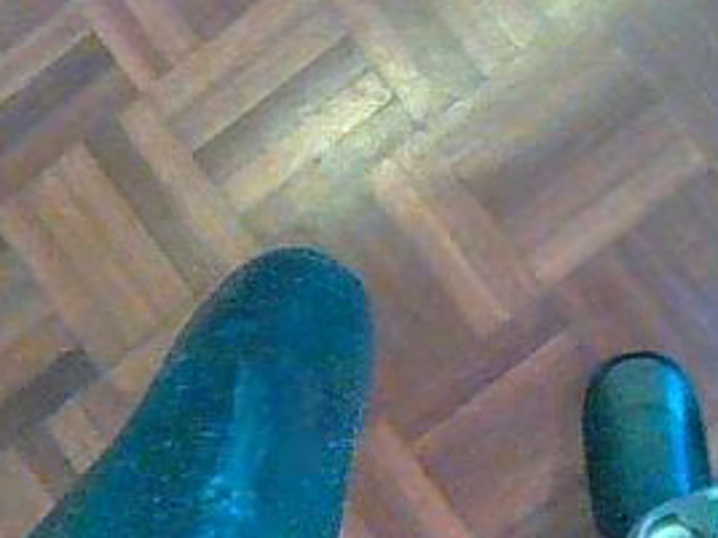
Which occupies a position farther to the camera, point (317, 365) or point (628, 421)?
point (628, 421)

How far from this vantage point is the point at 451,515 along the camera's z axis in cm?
66.5

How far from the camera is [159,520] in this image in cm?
6.3

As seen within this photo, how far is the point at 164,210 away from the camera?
0.704 meters

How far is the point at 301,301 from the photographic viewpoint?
0.090 metres

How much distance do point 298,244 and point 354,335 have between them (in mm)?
594

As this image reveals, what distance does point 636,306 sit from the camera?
641mm

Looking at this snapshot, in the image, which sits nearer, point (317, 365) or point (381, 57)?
point (317, 365)

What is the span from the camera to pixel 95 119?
71.6 centimetres

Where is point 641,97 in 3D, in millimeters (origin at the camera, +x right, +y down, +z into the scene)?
(171, -105, 642)

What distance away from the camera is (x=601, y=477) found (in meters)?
0.614

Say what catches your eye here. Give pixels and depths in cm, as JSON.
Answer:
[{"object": "parquet floor", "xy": [483, 73], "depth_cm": 66.3}]

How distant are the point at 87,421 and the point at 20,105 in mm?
204

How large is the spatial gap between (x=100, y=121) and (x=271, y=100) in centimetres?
11.0

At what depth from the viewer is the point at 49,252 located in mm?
719

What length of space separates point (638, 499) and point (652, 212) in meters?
0.174

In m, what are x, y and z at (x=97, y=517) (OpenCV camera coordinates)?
(-0.014, 0.014, 0.064)
